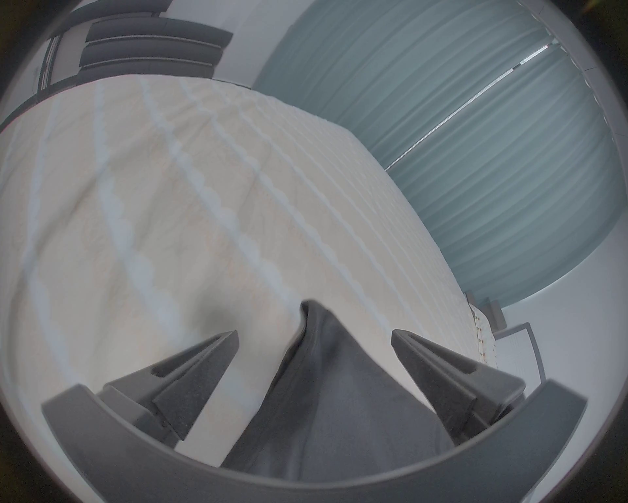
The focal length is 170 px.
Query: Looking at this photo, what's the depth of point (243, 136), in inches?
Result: About 8.0 in.
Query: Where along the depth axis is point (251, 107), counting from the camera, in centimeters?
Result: Point (251, 107) sits about 26.7 cm away.
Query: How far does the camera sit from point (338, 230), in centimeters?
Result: I'd say 23.3 cm.
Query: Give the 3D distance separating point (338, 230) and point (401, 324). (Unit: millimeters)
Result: Just about 171 mm.
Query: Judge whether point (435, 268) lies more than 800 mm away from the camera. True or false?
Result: False
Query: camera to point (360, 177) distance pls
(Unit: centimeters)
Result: About 45.1 cm from the camera.
